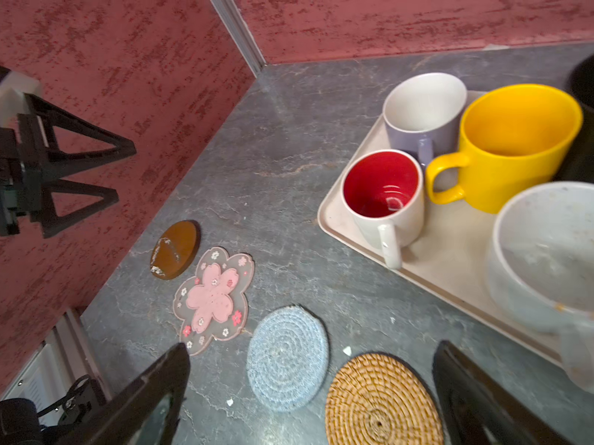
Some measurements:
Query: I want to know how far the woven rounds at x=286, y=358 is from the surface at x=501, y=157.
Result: about 28.9 centimetres
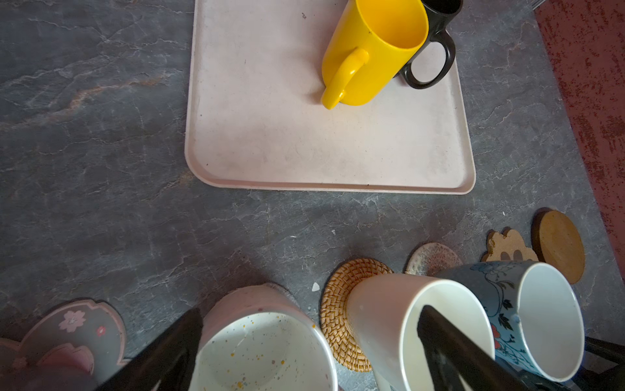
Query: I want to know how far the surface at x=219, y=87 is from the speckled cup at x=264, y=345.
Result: about 24.8 centimetres
